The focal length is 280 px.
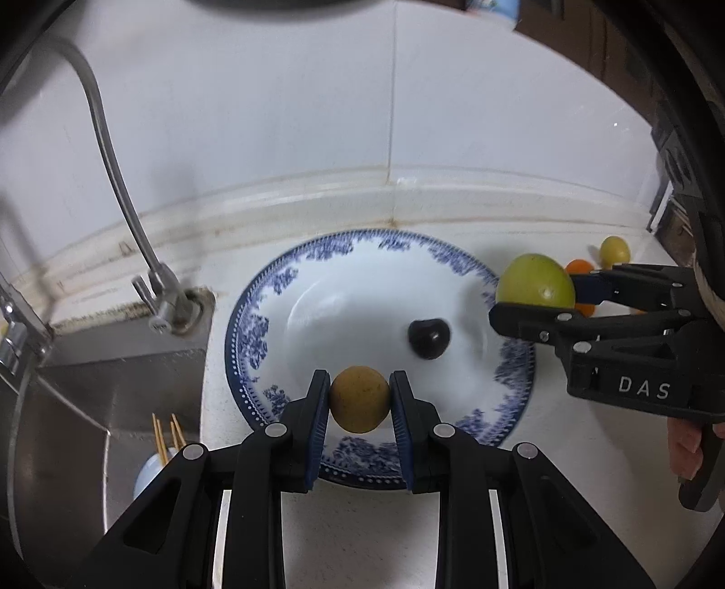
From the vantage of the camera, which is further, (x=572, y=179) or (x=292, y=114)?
(x=572, y=179)

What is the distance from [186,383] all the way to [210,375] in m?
0.080

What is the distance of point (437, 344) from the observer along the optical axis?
0.544ft

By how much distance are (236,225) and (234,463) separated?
0.244 meters

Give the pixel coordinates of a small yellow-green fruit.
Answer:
(614, 251)

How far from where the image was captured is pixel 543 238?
29.6cm

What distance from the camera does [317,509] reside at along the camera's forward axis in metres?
0.117

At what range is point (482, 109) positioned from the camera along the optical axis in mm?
217

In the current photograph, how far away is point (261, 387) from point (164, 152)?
233mm

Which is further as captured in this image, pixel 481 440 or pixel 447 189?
pixel 447 189

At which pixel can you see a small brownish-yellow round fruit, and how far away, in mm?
(359, 399), 103 mm

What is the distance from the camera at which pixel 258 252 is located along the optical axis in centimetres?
26.1

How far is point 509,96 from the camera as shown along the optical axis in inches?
8.05

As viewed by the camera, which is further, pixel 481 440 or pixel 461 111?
pixel 461 111

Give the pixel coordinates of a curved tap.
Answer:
(109, 152)

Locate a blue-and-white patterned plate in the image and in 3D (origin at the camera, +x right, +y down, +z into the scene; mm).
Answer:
(254, 326), at (-73, 14, 185)

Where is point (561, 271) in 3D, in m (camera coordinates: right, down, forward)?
(0.107, -0.019, 0.118)

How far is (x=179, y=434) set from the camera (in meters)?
0.258

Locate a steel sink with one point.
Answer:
[113, 372]

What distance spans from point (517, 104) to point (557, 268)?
23.8cm

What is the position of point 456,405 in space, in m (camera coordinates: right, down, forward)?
(0.059, 0.059, 0.154)

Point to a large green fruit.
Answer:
(535, 281)

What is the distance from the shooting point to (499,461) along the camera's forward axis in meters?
0.063
